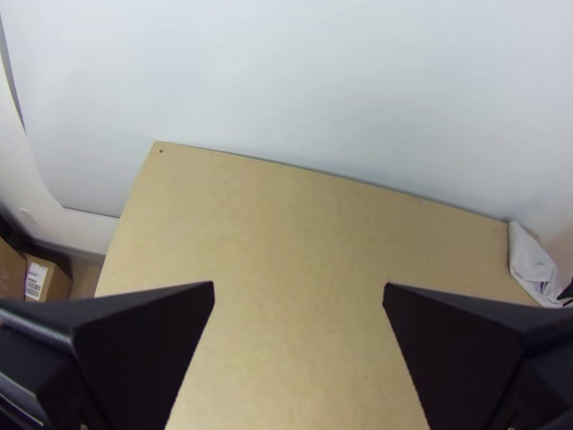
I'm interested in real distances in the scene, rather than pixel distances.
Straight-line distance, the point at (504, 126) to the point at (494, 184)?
20.9 cm
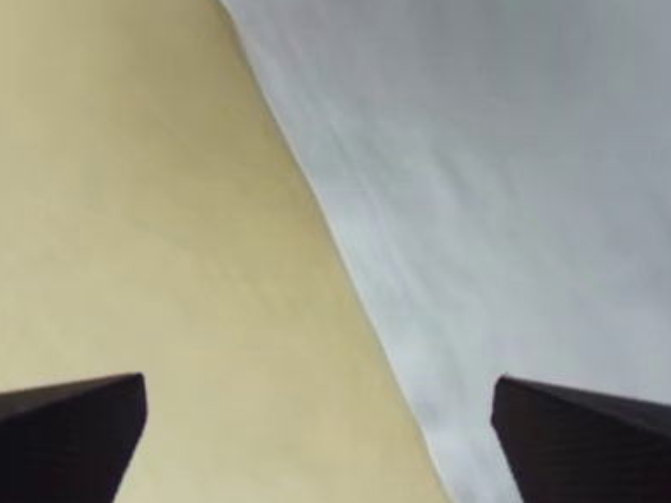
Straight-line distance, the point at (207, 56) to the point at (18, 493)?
20.8 cm
